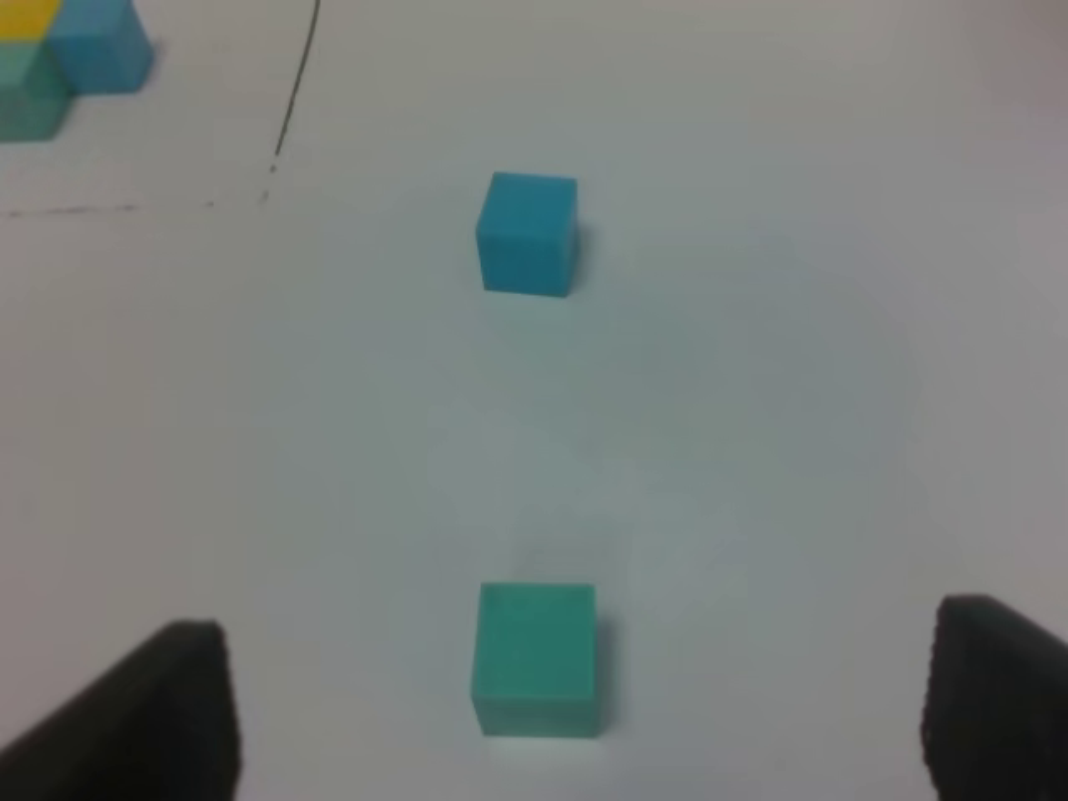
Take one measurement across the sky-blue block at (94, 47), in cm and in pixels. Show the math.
True span ≈ 5.2 cm
Edge pixels: (49, 47), (151, 47)
Apparent span = 151 − 49 = 102 px
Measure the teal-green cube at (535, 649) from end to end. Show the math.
True span ≈ 4.8 cm
Edge pixels: (535, 584), (535, 736)
Apparent span = 736 − 584 = 152 px
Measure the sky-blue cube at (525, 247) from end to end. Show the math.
True span ≈ 5.1 cm
Edge pixels: (522, 292), (531, 175)
Apparent span = √((531 − 522)² + (292 − 175)²) = 117 px
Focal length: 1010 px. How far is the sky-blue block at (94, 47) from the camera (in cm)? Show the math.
Distance from the camera = focal length × true span / apparent span = 1010 × 5.2 / 102 = 51.5 cm
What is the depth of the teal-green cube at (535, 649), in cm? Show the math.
Distance from the camera = focal length × true span / apparent span = 1010 × 4.8 / 152 = 31.9 cm
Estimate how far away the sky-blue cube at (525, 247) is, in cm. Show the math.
Distance from the camera = focal length × true span / apparent span = 1010 × 5.1 / 117 = 44.0 cm
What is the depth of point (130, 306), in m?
0.45
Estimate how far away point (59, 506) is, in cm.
38.7
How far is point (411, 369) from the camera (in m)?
0.43
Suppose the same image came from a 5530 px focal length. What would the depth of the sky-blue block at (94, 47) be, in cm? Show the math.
Distance from the camera = focal length × true span / apparent span = 5530 × 5.2 / 102 = 281.9 cm
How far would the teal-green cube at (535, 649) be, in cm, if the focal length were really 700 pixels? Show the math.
Distance from the camera = focal length × true span / apparent span = 700 × 4.8 / 152 = 22.1 cm
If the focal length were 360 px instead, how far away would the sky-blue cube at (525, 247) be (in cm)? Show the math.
Distance from the camera = focal length × true span / apparent span = 360 × 5.1 / 117 = 15.7 cm
